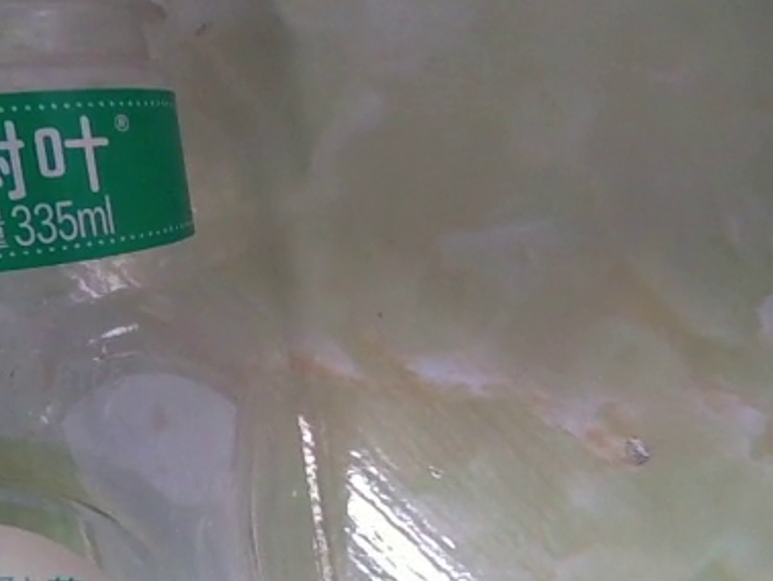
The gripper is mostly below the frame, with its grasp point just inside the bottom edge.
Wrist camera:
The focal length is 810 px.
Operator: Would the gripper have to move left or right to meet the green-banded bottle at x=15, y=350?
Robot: Left
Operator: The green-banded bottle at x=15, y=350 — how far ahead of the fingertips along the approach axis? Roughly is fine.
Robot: Approximately 1 cm
